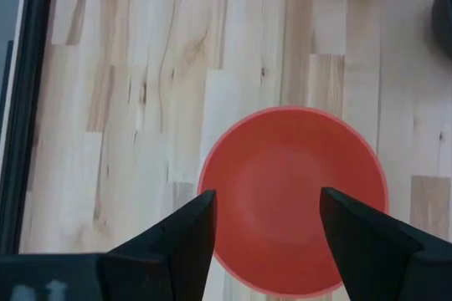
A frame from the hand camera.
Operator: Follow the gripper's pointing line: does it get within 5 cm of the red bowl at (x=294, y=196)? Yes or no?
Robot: No
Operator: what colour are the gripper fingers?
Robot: The gripper fingers are black.
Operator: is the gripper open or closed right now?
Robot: It's open, with a clear gap between the two fingers.
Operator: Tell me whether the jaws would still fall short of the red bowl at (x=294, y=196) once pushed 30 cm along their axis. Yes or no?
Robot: No
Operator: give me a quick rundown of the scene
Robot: A plain red-orange bowl or dish sits on a light wood surface made of joined planks, with two black gripper fingers reaching in from the bottom. There's a dark strip along the left edge and part of a dark object in the top right corner.
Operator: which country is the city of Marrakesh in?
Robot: Morocco
